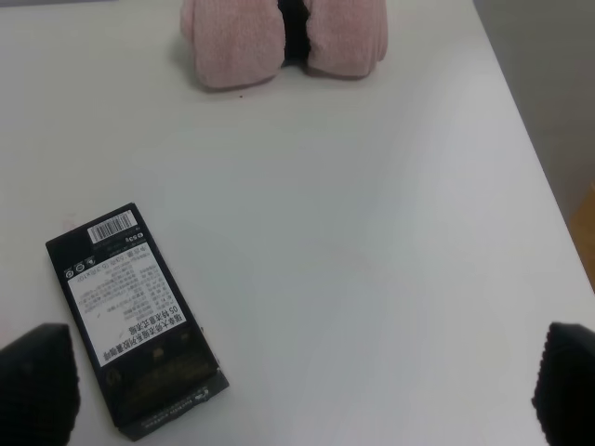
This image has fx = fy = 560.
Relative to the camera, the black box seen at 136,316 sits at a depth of 31.5 cm.
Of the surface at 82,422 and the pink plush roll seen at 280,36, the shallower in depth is the surface at 82,422.
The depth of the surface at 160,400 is 29.0 cm.
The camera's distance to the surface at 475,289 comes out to 36.0 cm.
